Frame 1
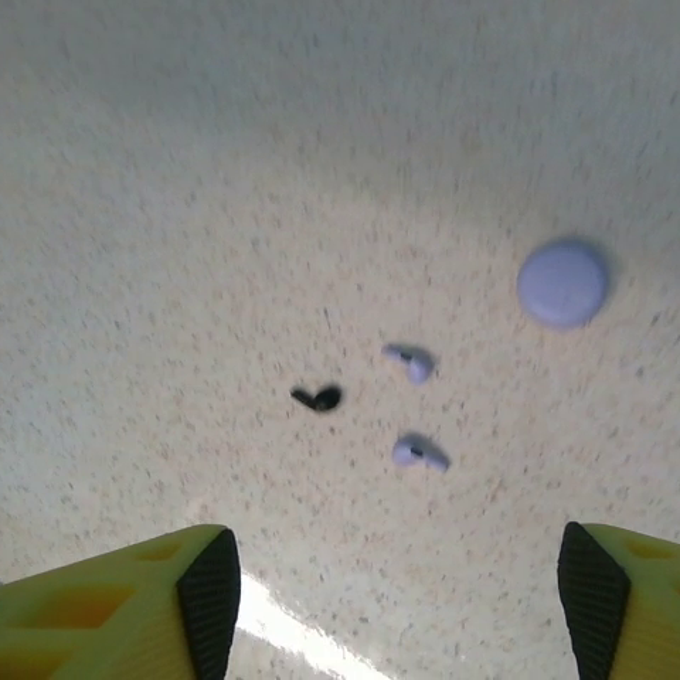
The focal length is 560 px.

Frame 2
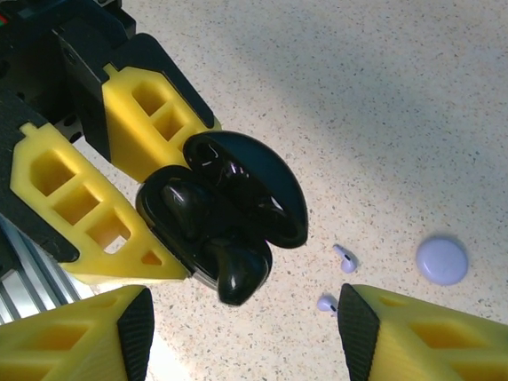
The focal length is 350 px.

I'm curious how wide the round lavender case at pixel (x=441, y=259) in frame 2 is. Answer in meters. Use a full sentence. The width of the round lavender case at pixel (x=441, y=259) in frame 2 is 0.050 m.
